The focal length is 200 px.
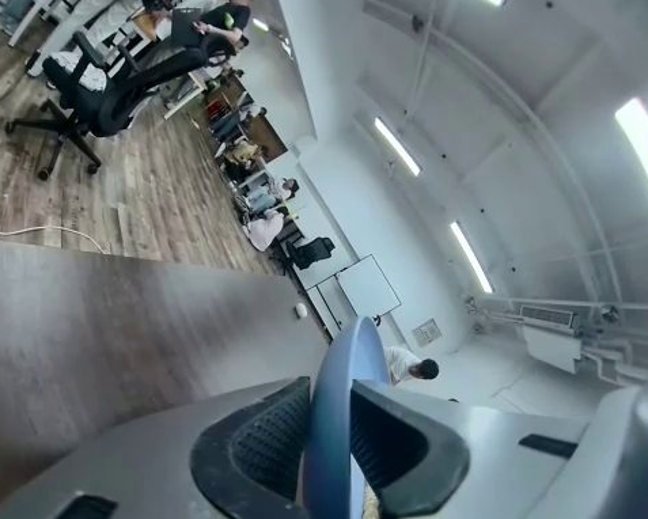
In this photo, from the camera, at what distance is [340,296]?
4.065 metres

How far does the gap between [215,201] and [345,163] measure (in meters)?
3.077

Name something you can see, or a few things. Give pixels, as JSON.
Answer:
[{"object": "plate", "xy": [341, 377]}]

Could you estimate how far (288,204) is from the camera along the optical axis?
454.8cm

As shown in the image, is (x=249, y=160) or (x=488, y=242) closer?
(x=488, y=242)

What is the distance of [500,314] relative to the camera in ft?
9.162

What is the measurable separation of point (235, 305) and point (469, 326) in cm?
486.3

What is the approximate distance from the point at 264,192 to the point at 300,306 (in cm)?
364.2

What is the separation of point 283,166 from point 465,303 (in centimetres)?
513.7

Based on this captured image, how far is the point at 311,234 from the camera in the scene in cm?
440.2

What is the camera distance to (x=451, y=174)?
2901mm

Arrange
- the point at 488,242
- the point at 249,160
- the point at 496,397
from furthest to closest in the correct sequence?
the point at 249,160 > the point at 488,242 > the point at 496,397

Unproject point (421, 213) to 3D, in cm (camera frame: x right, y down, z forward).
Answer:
(205.6, -98.7, 406.7)

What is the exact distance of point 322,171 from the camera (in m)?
4.552

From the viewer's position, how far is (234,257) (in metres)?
2.348

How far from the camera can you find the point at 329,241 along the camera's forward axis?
395.9 cm

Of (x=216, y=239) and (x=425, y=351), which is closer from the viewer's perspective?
(x=216, y=239)

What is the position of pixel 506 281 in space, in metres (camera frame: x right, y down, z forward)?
(2.953, 0.303, 2.655)
